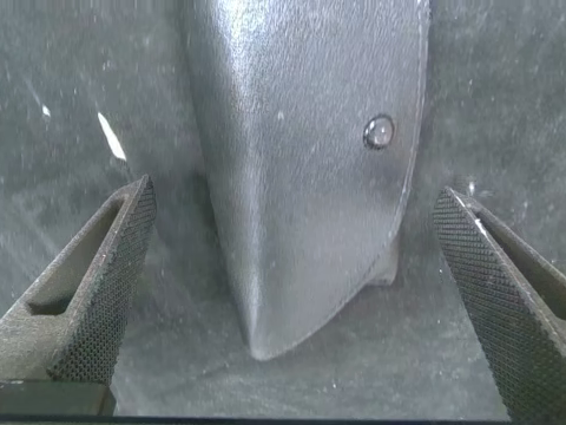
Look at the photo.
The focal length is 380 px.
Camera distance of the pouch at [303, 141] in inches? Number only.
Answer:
4
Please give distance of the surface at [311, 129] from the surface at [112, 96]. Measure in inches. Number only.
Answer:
3
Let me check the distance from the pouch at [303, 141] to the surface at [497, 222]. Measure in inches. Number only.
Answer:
2
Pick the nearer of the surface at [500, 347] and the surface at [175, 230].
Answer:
surface at [500, 347]
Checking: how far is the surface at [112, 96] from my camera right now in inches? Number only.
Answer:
5
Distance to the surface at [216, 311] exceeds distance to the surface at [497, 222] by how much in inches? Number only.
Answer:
3
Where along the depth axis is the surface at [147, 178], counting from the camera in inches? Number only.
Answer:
5
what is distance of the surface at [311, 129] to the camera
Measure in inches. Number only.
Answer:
4
